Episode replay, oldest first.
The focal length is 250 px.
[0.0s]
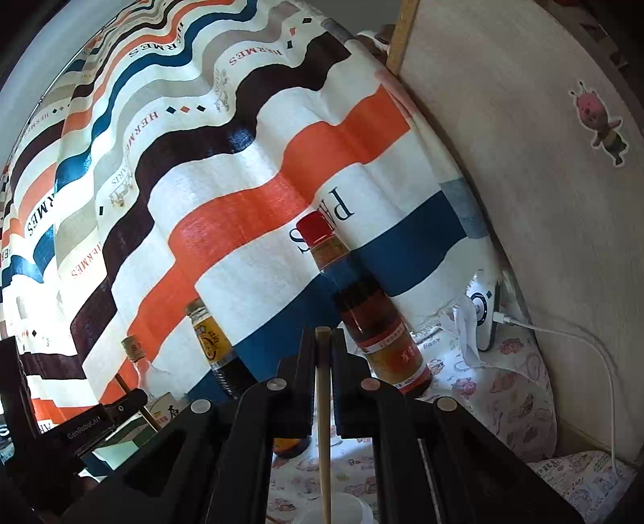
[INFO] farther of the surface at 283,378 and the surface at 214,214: The surface at 214,214.
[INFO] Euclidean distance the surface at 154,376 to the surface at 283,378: 30 centimeters.
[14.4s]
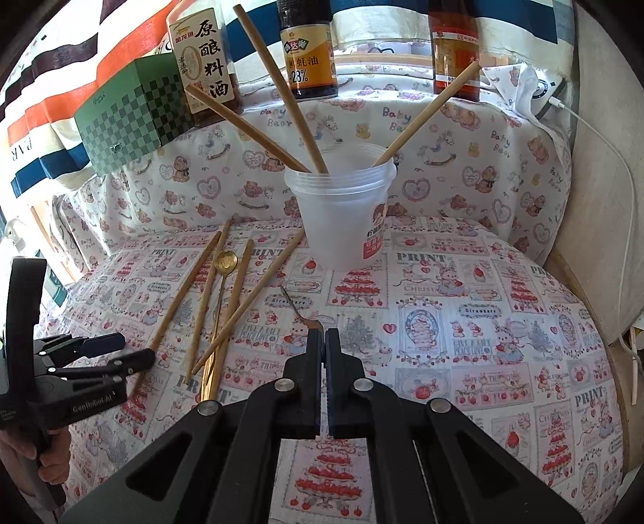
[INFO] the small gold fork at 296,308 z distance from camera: 22 centimeters.
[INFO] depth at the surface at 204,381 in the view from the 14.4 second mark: 17 centimeters.
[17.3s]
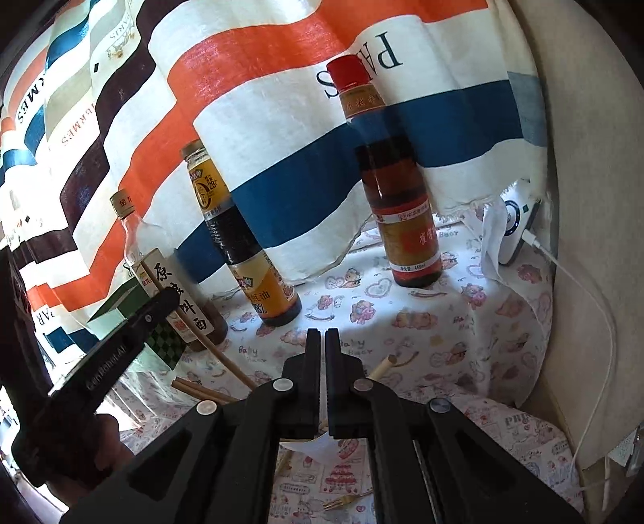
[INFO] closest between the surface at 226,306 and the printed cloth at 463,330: The printed cloth at 463,330.
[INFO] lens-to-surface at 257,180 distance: 19 centimeters.
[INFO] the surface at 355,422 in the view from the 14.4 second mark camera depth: 6 centimeters.
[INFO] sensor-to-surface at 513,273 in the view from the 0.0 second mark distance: 22 centimeters.
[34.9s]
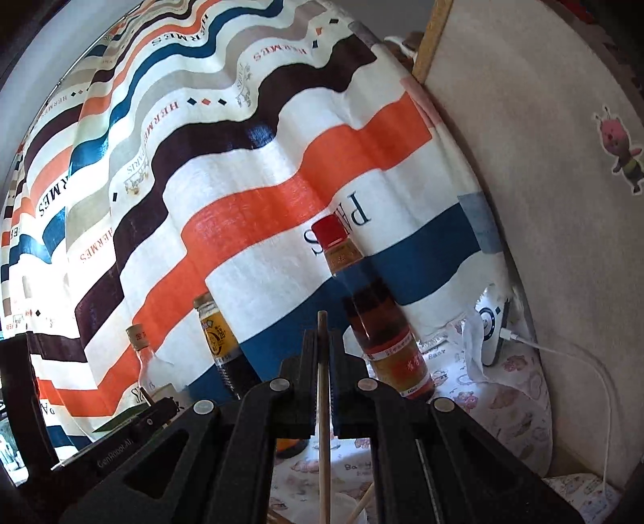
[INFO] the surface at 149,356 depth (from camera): 27 centimeters.
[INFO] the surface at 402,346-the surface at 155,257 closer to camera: The surface at 402,346.
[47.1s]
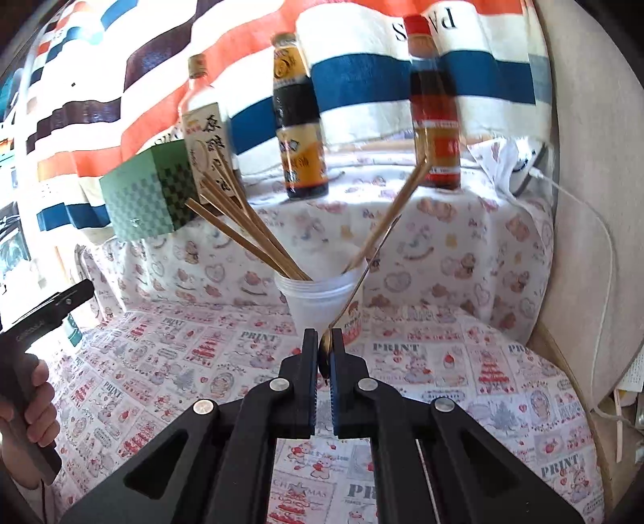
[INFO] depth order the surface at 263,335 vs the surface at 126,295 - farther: The surface at 126,295.
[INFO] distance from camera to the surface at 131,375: 25 centimeters.
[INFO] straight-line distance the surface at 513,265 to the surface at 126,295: 73 centimeters.
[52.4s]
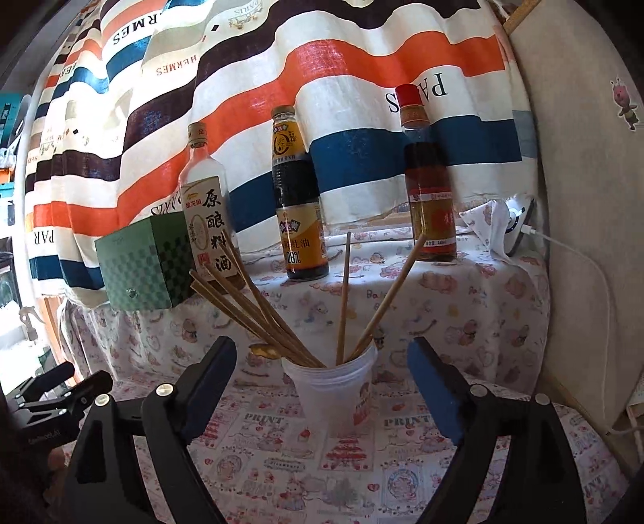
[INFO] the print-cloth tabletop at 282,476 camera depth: 18 centimeters.
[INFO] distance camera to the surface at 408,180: 30 centimeters.
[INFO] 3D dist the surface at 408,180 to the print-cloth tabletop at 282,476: 38 centimeters.
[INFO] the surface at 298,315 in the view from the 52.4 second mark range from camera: 30 centimeters.
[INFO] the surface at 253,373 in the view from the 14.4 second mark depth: 17 centimeters.
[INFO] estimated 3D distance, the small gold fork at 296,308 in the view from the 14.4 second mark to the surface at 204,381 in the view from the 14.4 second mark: 10 centimeters.
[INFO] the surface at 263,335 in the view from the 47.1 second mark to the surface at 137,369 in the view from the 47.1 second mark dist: 20 centimeters.
